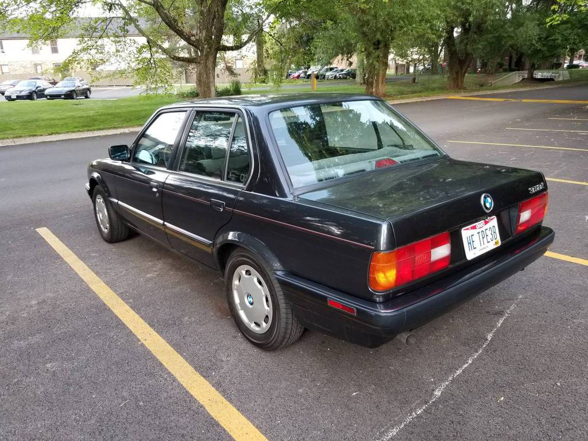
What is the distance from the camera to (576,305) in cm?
347

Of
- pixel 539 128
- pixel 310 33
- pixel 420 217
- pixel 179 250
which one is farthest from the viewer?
pixel 310 33

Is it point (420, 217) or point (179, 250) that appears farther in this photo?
point (179, 250)

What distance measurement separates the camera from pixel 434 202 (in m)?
2.52

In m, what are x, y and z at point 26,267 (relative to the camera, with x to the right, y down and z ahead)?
(-2.63, 0.46, 4.61)

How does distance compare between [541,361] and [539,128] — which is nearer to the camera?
[541,361]

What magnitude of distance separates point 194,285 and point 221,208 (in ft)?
4.04

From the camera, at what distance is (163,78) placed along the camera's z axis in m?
17.9

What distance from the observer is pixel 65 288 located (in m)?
4.12

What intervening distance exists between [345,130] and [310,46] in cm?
1838

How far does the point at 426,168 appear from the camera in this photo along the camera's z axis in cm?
324

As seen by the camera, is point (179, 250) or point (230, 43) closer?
point (179, 250)

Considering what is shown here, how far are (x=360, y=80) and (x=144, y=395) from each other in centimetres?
3999

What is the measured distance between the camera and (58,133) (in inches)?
609

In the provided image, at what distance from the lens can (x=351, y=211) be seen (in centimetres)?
242

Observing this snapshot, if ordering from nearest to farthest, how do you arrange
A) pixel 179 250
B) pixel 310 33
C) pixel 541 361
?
pixel 541 361, pixel 179 250, pixel 310 33

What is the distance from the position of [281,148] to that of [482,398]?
184 centimetres

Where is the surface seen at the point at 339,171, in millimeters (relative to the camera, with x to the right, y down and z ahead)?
(296, -314, 3033)

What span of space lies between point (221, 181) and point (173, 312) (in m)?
1.16

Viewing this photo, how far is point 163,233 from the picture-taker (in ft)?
12.9

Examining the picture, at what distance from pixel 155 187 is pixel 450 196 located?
239 centimetres

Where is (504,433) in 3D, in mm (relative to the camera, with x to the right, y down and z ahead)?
(1031, 1042, 2293)

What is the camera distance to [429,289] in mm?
2523
